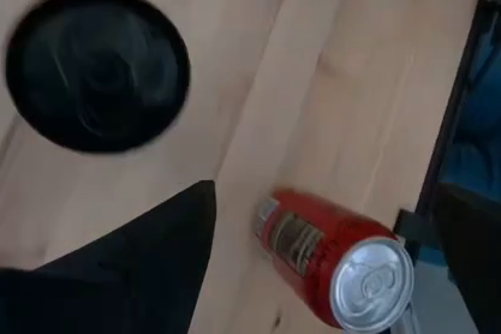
Question for the scene: gripper goes 0.1 m ahead in its facing direction — is the red cola can at pixel (340, 257) still beyond it? Write 1 for yes and 0 for no. -> 0
In the tool frame, what's the up-or-down component of the offset to the red cola can at pixel (340, 257) from the tool axis (m)? Use a full sentence. -> According to the wrist camera, the red cola can at pixel (340, 257) sits relative to the claw's center line at 0.077 m down.
Could you work out how far sideways the hand must move to line up with the red cola can at pixel (340, 257) (m)? Use a full sentence. -> To be in line with the red cola can at pixel (340, 257), the fingertips should slide 0.013 m right.
